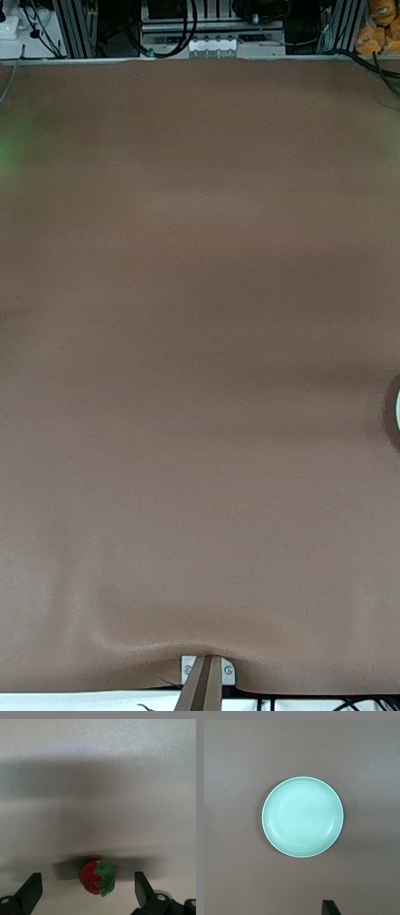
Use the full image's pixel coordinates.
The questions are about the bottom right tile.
In the left-right direction, the plate seen at (x=302, y=817) is displaced from the claw by nine centimetres right.
In the pointing direction, the distance still to close between the jaws and the plate seen at (x=302, y=817) is forty centimetres.
Relative to where the jaws point in the wrist view, the plate seen at (x=302, y=817) is six centimetres up.
